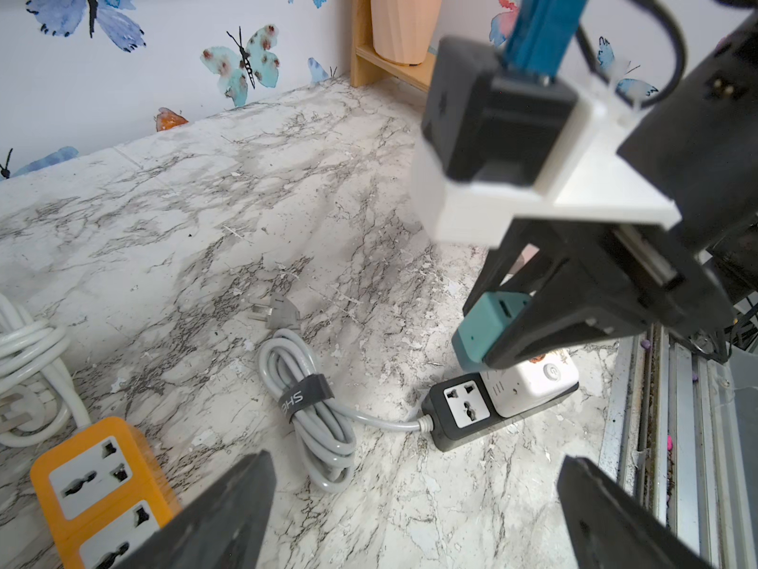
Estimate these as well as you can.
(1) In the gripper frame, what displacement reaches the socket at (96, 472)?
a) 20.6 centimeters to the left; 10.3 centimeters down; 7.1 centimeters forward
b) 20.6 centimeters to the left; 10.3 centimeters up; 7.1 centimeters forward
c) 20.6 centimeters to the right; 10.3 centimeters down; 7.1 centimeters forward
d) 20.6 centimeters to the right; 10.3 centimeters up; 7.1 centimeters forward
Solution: a)
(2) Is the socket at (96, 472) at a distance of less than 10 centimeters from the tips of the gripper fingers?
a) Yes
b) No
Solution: b)
